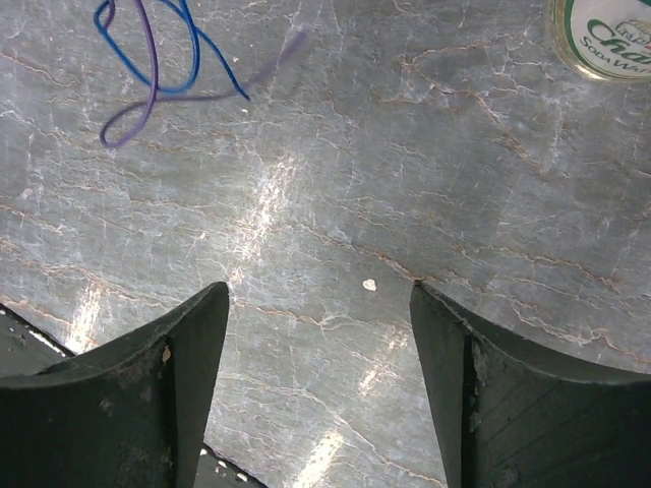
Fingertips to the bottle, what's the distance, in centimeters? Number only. 12.5
